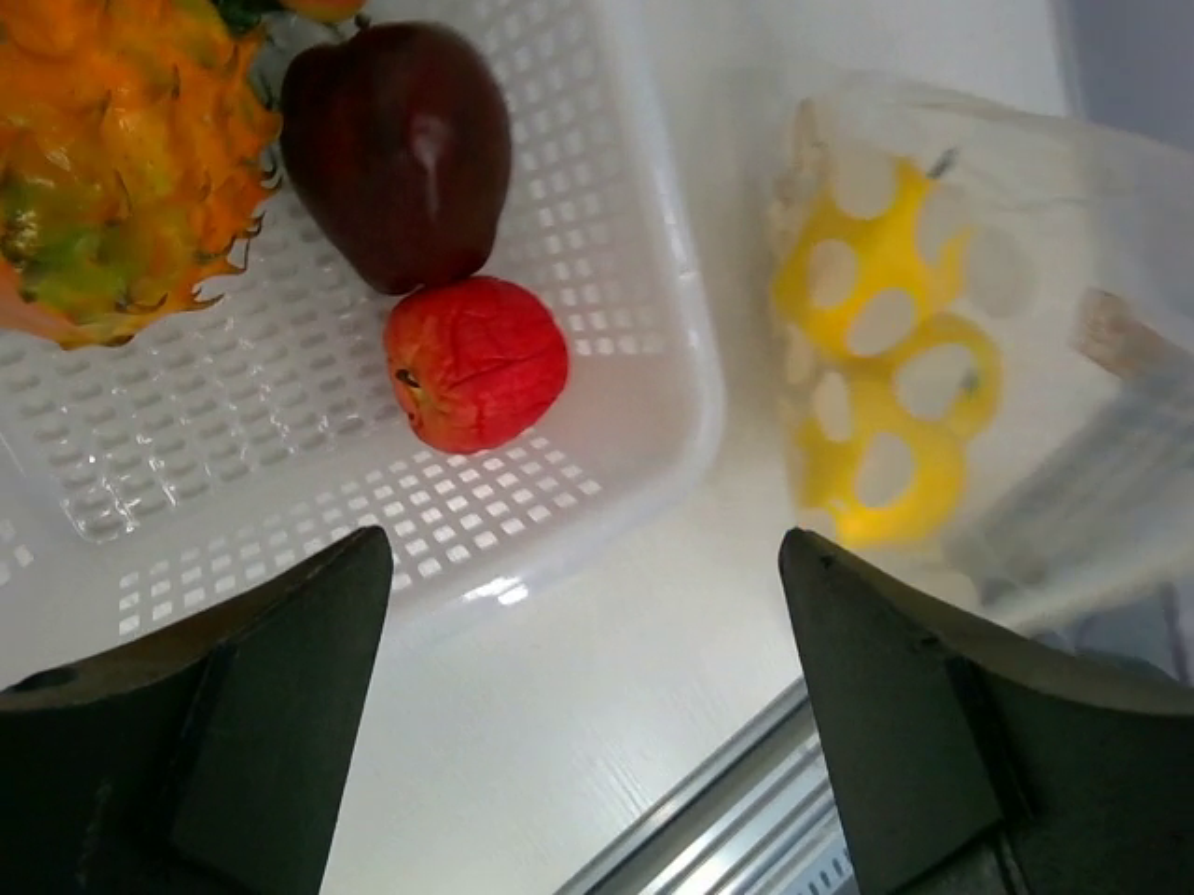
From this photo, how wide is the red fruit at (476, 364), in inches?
About 2.6in.
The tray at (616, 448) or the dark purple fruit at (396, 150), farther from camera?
The tray.
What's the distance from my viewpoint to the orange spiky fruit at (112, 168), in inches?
About 6.6in.
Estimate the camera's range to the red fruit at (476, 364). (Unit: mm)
About 253mm.
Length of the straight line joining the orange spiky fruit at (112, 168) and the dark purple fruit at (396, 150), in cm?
About 8.1cm.
